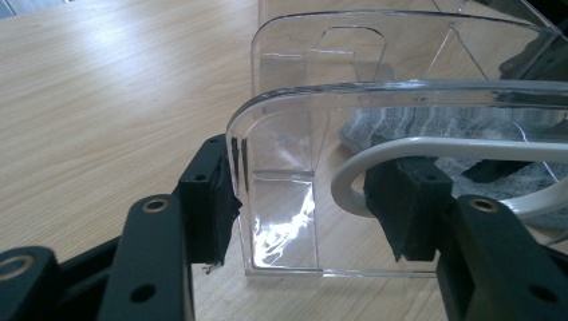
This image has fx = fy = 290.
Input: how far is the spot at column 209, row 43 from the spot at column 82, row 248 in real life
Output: ~0.247 m
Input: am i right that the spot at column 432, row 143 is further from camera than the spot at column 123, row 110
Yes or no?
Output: no
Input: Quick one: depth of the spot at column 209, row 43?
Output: ~0.335 m
